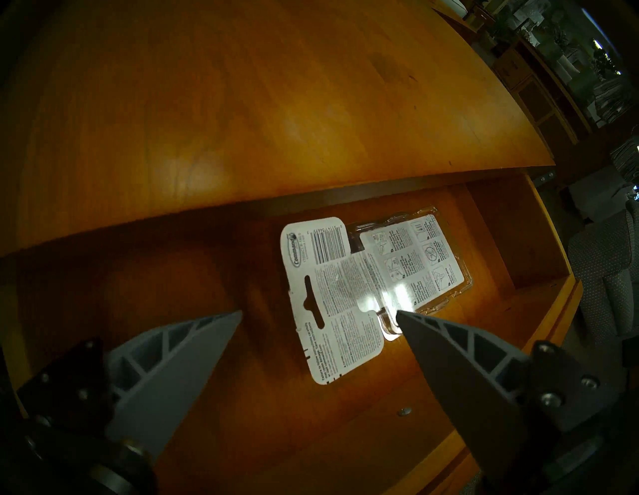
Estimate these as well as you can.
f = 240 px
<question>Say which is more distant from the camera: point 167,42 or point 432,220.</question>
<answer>point 432,220</answer>
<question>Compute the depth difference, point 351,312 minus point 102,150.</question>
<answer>95 mm</answer>
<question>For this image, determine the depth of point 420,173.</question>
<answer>119 mm</answer>
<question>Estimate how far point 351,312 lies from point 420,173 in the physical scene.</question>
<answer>94 mm</answer>
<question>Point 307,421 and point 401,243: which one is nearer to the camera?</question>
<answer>point 307,421</answer>
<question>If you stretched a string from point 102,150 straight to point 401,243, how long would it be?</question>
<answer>192 mm</answer>
